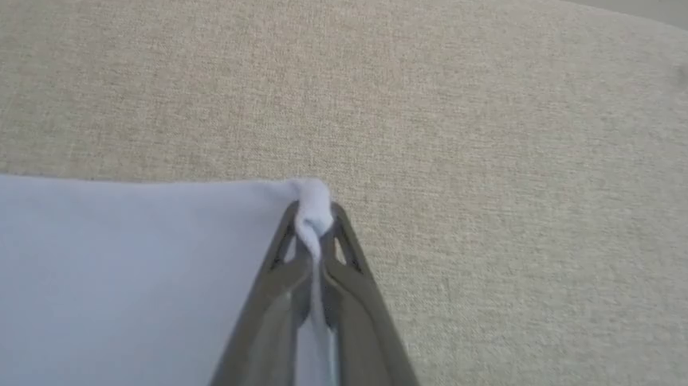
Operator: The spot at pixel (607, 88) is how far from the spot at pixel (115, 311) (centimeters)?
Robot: roughly 25.7 centimeters
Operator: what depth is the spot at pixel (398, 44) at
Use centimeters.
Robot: roughly 20.6 centimeters
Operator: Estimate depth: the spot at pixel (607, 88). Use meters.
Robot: roughly 0.221 meters
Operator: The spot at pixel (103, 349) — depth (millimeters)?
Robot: roughly 131 millimeters
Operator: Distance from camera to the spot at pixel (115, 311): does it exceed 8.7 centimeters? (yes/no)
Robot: yes
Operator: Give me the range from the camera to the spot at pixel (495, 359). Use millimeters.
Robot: roughly 157 millimeters
